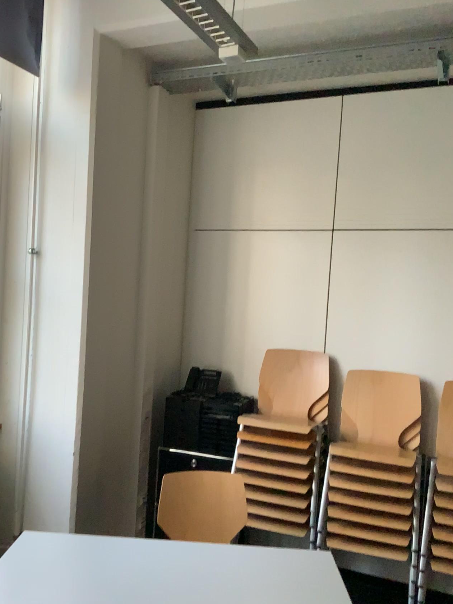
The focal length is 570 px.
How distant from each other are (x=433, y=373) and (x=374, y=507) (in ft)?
2.91

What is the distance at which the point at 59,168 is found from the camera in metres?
3.07

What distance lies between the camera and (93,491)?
319 centimetres

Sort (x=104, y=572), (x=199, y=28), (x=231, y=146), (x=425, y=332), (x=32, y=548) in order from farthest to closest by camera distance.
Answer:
(x=231, y=146)
(x=425, y=332)
(x=199, y=28)
(x=32, y=548)
(x=104, y=572)

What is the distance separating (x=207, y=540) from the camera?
2681mm

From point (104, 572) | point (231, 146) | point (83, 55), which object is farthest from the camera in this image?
point (231, 146)

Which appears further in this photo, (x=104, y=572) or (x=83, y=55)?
(x=83, y=55)

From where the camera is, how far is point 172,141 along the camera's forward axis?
3828 mm

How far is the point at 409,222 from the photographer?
3.41 m

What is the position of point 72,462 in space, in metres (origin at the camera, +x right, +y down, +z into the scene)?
(-0.82, 0.85, 3.03)

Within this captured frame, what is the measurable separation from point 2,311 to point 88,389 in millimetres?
640

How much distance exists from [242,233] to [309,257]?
19.5 inches

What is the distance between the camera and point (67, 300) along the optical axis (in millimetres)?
3034

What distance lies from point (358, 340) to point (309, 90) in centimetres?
159

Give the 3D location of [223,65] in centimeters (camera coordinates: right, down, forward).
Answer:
(-2, -139, 341)

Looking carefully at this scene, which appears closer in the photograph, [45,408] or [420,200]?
[45,408]

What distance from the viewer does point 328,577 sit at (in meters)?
1.96

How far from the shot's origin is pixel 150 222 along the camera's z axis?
3.52m

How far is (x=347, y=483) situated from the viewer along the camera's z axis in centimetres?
297

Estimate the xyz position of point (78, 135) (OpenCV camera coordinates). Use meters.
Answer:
(-0.79, -0.88, 3.05)

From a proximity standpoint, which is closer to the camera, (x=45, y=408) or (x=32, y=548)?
(x=32, y=548)

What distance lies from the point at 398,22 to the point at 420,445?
2206 millimetres

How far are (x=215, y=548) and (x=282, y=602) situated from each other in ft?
1.28
